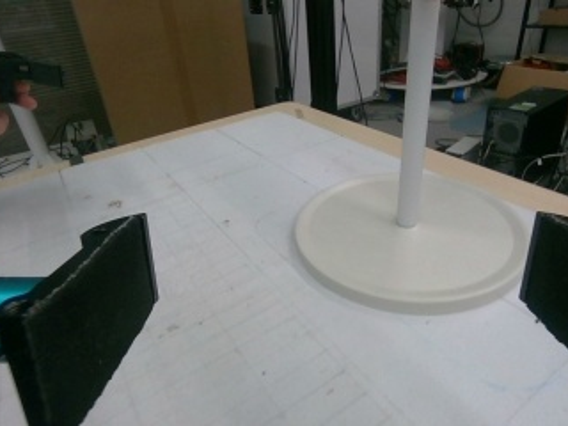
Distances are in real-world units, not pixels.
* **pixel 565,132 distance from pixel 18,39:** 2.75 meters
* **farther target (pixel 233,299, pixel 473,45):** Pixel 473,45
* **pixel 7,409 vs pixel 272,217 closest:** Pixel 7,409
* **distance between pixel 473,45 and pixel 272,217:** 3.06 meters
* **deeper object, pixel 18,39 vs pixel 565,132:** Pixel 18,39
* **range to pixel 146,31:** 1.73 meters
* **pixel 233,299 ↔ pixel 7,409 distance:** 0.16 meters
